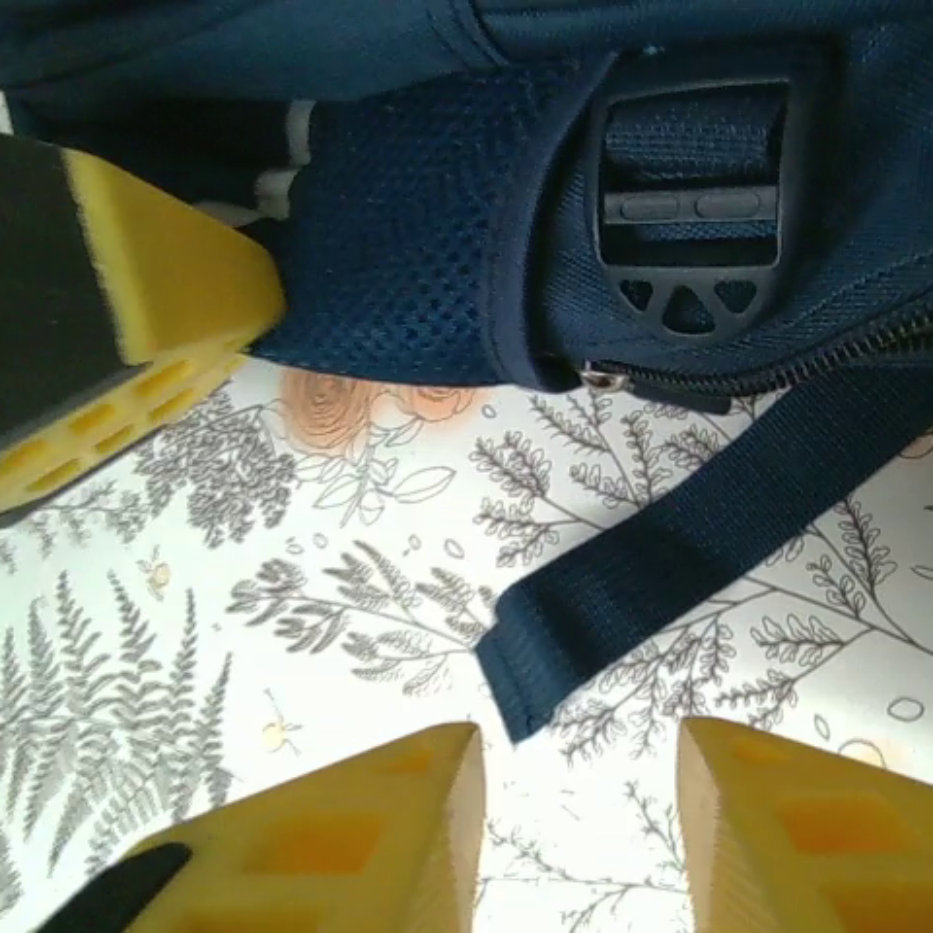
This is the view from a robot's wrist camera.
If this image were projected onto a see-through screen, is the black buckle on the left or right for viewers on the projector's side?
A) right B) left
A) right
Assuming grippers parked at each side edge of the image and the closer one picks things up, will the left gripper pick up the black buckle?
A) yes B) no
B) no
